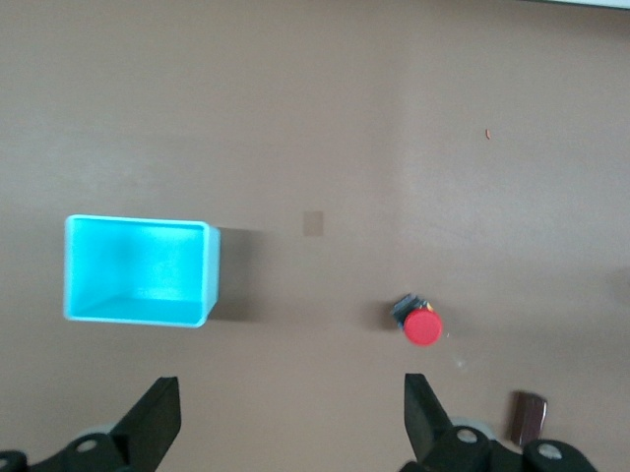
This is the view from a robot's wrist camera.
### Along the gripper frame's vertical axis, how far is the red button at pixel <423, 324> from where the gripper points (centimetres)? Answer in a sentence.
The TCP, moving up or down in the gripper frame to center on the red button at pixel <423, 324>, needs to go 4.1 centimetres down.

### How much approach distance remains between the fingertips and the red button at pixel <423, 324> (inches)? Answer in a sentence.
The approach-axis offset between the TCP and the red button at pixel <423, 324> is 8.4 inches.

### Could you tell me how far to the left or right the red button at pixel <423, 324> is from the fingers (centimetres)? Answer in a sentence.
I need to move sideways to line up with the red button at pixel <423, 324>, and the move is 11.6 centimetres right.

